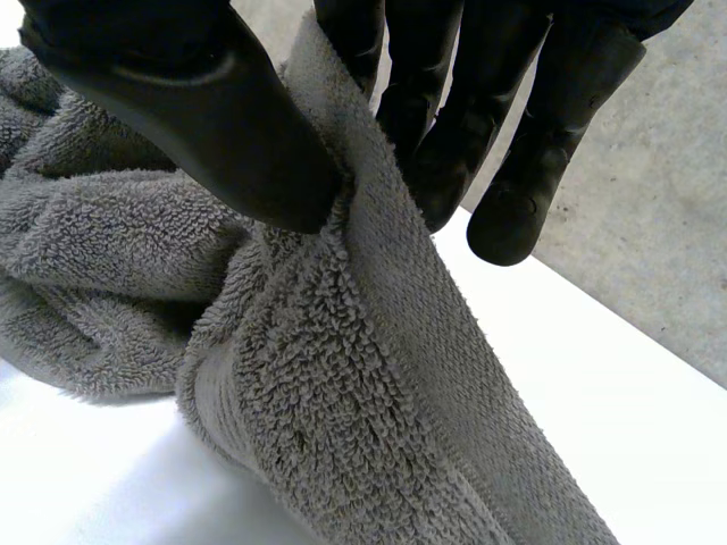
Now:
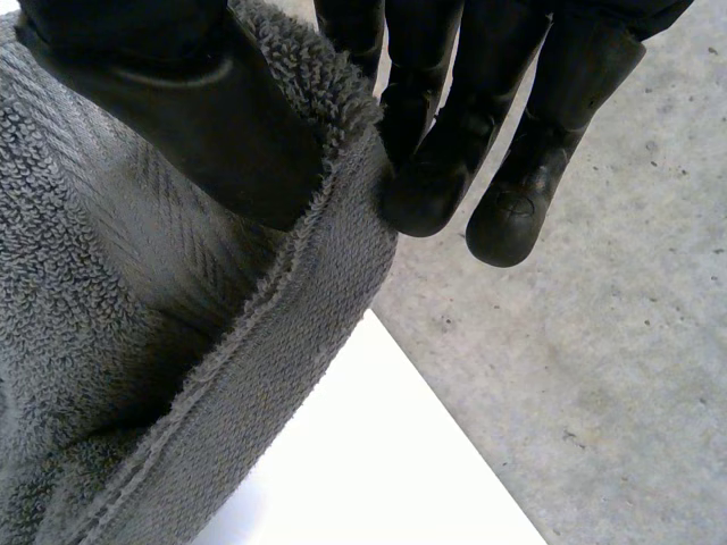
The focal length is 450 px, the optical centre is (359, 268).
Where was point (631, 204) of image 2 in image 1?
out of view
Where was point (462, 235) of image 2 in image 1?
hidden
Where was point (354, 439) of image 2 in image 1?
[515, 333]
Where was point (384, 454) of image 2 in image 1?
[546, 340]
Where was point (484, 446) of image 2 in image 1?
[636, 318]
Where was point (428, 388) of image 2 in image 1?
[563, 279]
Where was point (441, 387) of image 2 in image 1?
[575, 274]
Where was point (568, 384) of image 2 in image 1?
[714, 232]
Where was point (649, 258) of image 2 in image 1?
out of view
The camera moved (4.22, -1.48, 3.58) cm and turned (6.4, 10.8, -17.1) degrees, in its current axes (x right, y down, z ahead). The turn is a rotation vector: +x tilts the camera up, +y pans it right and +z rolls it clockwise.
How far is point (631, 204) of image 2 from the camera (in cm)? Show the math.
Match in image 1: out of view, so can't triangulate
Depth by eye ≈ 53.1 cm
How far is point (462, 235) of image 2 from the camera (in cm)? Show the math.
Match in image 1: hidden, so can't triangulate
Depth by eye ≈ 61.0 cm
